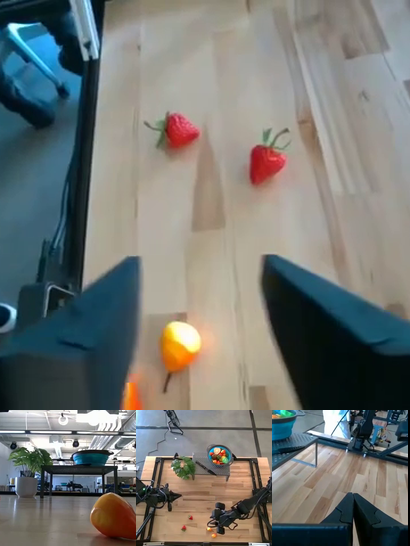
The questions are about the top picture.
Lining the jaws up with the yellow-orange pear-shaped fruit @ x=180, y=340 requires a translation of 5 millimeters left and 130 millimeters down.
